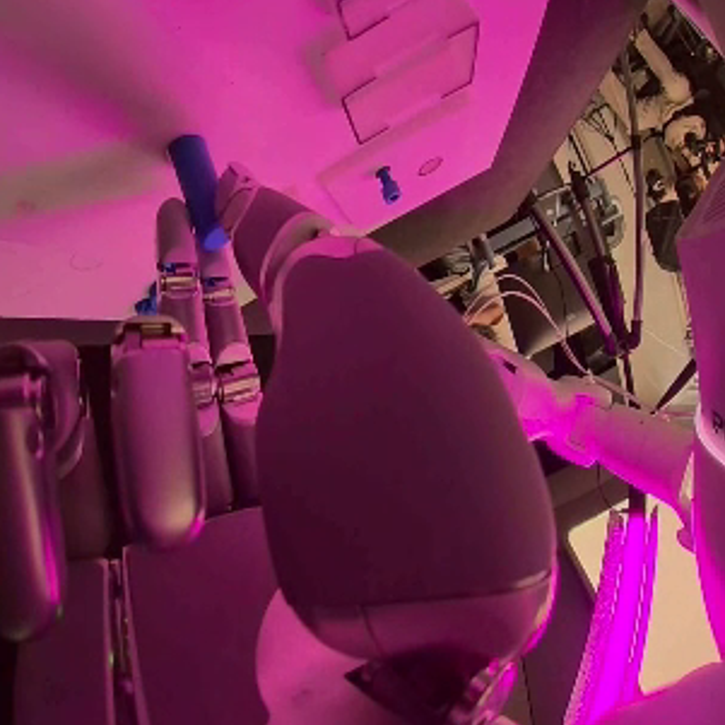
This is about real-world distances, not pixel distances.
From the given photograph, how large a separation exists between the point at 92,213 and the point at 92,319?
14.9cm

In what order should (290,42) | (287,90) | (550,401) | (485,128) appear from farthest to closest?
(550,401)
(485,128)
(287,90)
(290,42)

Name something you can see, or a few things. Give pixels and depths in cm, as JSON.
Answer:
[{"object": "small blue pin", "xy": [193, 181], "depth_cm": 10.7}]

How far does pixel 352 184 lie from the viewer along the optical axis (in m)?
0.217

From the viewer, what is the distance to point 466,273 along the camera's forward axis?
1616 mm

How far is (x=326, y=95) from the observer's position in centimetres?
13.3

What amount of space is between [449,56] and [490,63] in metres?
0.070

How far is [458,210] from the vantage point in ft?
1.427

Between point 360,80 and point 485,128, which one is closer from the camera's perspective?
point 360,80

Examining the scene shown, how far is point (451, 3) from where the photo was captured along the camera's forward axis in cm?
9.3

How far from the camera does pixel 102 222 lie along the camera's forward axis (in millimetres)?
124

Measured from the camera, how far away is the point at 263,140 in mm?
142

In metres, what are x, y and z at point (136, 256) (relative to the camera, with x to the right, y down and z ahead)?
(-0.146, -0.054, 0.170)

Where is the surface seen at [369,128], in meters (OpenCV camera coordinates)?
(0.007, -0.091, 0.143)

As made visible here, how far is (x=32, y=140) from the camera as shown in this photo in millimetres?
62

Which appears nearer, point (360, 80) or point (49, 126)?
point (49, 126)

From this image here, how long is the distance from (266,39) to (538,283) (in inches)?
64.84

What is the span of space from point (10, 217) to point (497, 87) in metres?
0.293
